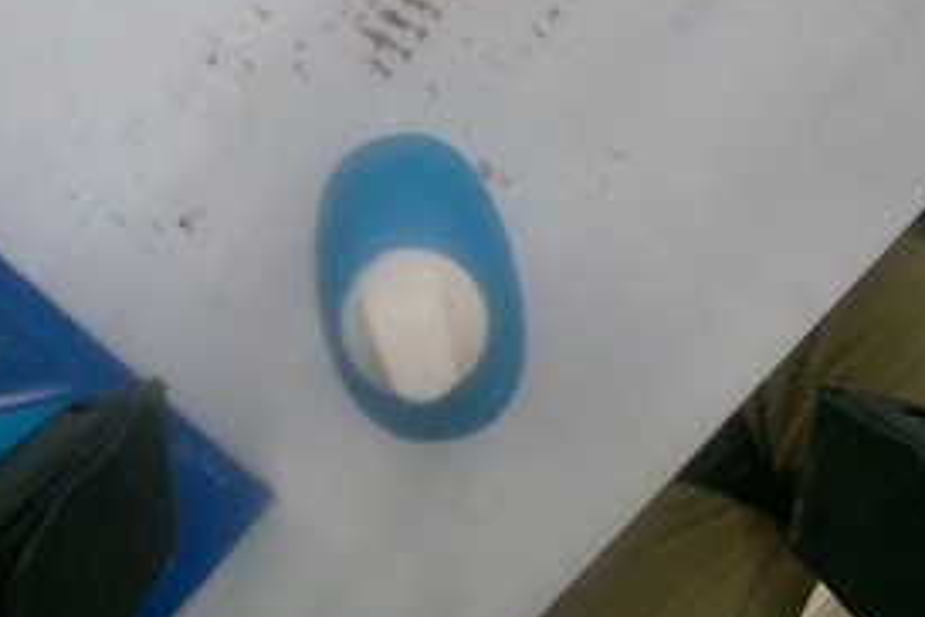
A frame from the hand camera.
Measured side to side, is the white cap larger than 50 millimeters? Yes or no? no
